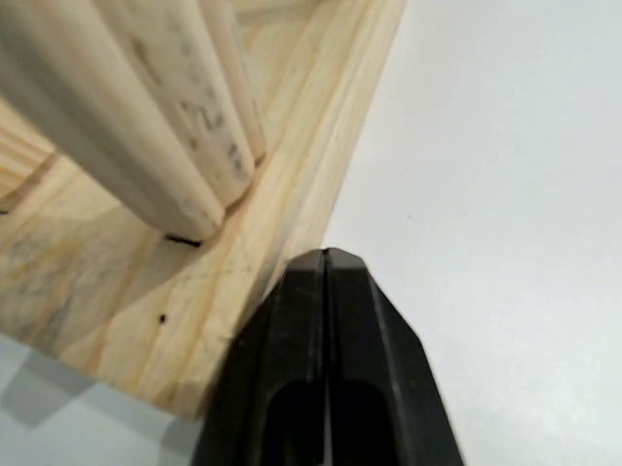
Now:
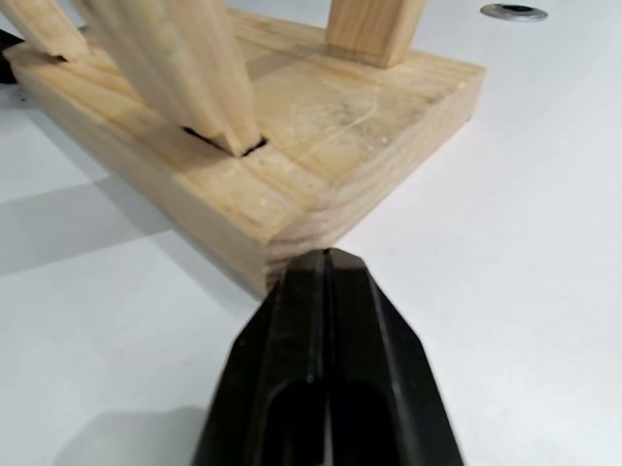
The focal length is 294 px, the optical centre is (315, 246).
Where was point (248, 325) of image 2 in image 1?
on the gripper
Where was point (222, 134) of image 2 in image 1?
moved
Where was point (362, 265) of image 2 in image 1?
on the gripper
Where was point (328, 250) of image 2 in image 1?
on the gripper
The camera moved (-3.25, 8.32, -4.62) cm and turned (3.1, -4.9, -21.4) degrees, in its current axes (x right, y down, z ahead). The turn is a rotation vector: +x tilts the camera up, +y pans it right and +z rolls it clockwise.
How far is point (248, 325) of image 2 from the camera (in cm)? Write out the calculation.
Match in image 1: it moves with the camera, so can't triangulate
Estimated depth ~ 6.6 cm
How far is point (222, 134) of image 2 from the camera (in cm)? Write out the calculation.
Match in image 1: it moved, so can't triangulate
Estimated depth ~ 9.5 cm
